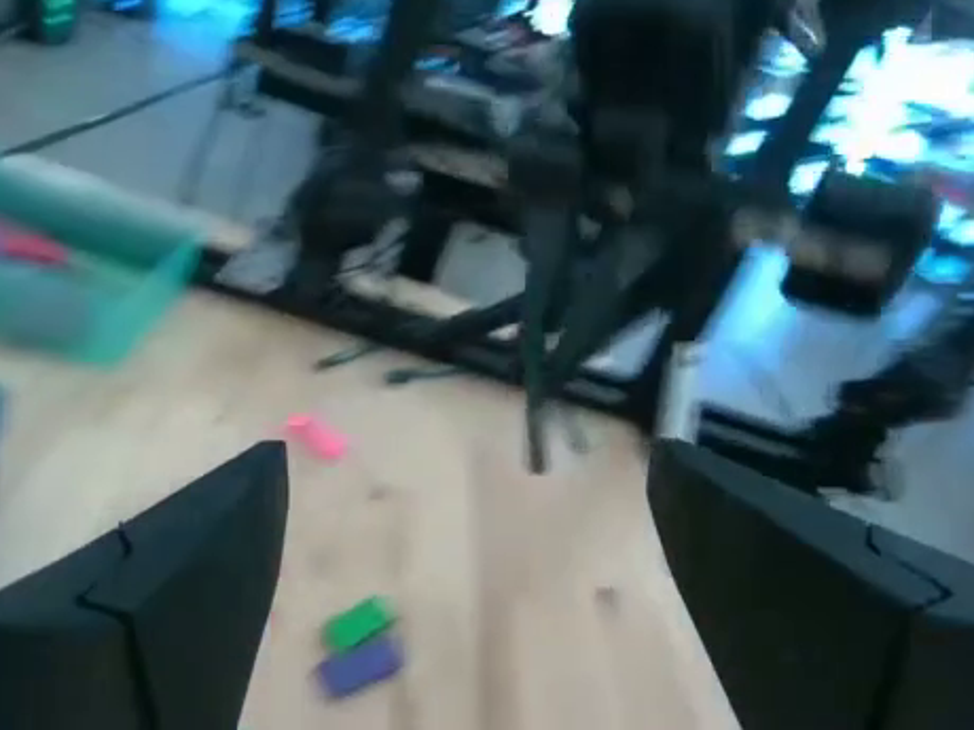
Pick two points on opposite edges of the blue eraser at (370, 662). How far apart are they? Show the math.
Physical size ≈ 4.5 cm
Endpoints: (323, 682), (399, 650)
Size in the image = √((399 - 323)² + (682 - 650)²) = 82 px
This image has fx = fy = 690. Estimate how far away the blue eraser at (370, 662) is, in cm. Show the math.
Depth = focal length × physical size / size in the image = 690 × 4.5 / 82 = 37.9 cm
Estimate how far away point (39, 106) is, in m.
3.546
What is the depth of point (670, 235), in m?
0.227
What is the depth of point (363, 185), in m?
0.614
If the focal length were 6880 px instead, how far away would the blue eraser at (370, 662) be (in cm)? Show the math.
Depth = focal length × physical size / size in the image = 6880 × 4.5 / 82 = 377.6 cm
